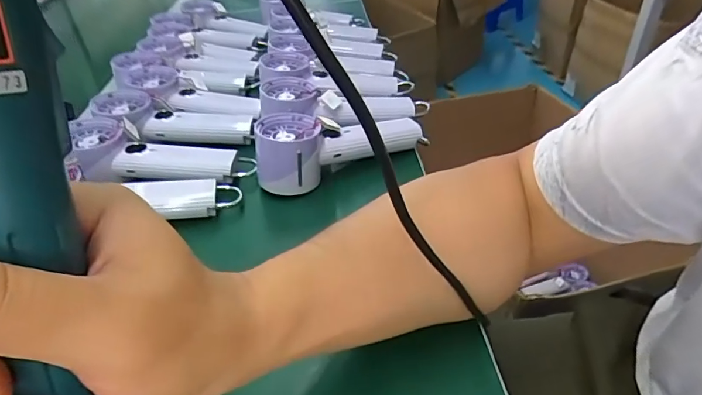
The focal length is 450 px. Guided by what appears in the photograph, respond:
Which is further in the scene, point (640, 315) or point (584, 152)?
point (640, 315)

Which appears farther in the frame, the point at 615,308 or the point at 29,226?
the point at 615,308

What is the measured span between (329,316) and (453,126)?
115.4 centimetres

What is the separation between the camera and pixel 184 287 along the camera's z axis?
0.512ft

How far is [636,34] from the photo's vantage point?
1.36 m

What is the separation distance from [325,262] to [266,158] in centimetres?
22.6

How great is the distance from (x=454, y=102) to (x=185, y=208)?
0.98 metres

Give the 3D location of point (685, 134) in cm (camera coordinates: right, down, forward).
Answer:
(16.4, -3.1, 22.3)

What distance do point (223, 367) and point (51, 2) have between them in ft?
5.25

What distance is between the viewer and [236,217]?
17.11 inches

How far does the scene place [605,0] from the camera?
1902 millimetres

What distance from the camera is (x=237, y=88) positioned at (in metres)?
0.62

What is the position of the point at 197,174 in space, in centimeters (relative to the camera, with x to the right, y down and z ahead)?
(-15.7, -2.3, 46.1)

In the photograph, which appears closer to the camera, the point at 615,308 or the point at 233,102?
the point at 615,308

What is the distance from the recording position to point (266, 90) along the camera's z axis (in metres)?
0.50

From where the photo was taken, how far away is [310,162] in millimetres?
430

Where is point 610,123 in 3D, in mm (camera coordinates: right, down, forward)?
(148, -42, 258)

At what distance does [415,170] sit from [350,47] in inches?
10.74

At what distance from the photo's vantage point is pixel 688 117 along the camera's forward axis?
0.728ft

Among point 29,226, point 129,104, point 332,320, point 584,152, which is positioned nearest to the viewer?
point 29,226

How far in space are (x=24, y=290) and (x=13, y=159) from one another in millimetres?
36

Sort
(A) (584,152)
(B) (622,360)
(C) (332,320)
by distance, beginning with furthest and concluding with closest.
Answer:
1. (B) (622,360)
2. (A) (584,152)
3. (C) (332,320)

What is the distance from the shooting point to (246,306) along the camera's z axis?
181 mm
